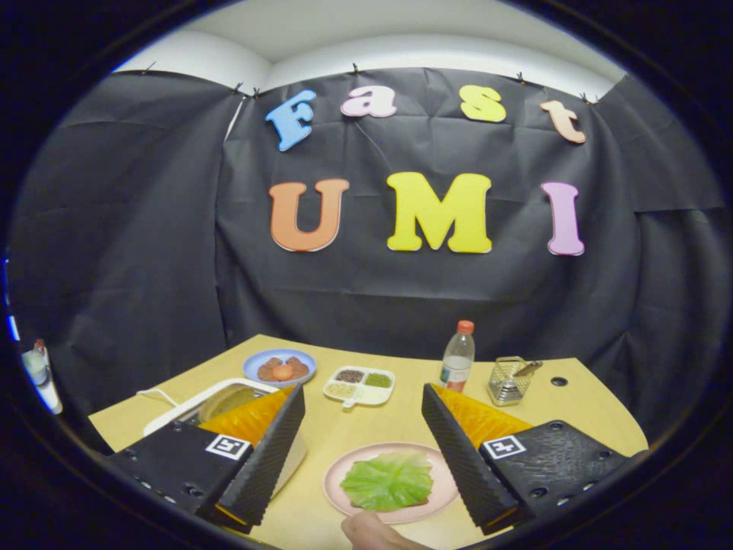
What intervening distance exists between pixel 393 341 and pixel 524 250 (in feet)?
1.950

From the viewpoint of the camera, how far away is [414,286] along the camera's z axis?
0.821 meters

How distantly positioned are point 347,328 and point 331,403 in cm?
40.9

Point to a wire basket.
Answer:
(508,380)

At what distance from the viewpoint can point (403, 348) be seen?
836 mm

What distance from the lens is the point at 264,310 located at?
3.055ft

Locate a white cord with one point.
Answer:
[156,394]

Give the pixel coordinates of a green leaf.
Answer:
(386, 479)

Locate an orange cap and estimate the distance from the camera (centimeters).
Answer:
[466,327], 43.0 centimeters

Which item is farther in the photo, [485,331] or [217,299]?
[217,299]

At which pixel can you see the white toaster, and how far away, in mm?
(213, 401), 229 mm

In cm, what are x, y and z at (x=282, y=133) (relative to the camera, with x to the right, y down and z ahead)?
(-37.3, -71.7, 86.3)

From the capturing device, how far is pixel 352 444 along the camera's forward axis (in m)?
0.338

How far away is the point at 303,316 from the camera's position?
2.921 ft

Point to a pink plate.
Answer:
(438,500)

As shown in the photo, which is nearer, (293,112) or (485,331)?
(485,331)

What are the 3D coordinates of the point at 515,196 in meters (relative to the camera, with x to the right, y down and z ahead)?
(0.523, -0.322, 0.713)

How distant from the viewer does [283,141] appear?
86.7cm

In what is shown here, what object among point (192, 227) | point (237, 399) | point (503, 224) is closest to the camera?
point (237, 399)

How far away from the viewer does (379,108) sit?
770mm

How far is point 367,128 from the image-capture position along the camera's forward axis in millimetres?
794

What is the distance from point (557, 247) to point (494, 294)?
1.057 feet

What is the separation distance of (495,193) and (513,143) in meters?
0.283
